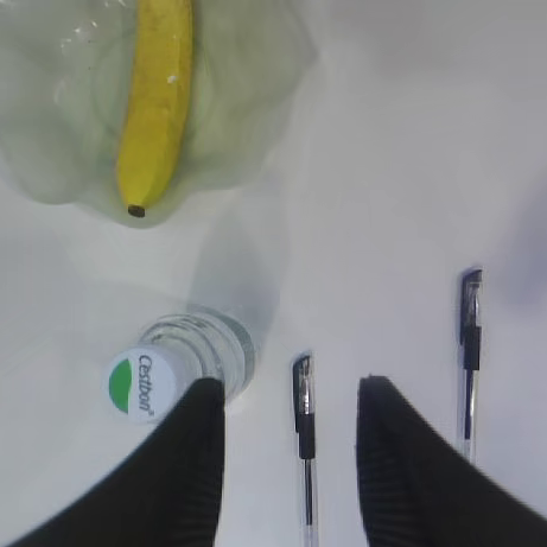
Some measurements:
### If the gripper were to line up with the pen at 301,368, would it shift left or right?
right

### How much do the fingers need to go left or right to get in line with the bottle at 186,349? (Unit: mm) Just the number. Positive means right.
-45

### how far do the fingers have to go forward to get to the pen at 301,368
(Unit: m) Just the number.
0.246

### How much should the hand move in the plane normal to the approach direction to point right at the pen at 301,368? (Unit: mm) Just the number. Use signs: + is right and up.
(10, -136)

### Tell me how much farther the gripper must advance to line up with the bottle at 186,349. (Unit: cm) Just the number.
12.9

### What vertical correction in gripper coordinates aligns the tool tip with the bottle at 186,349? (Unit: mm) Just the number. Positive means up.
-56

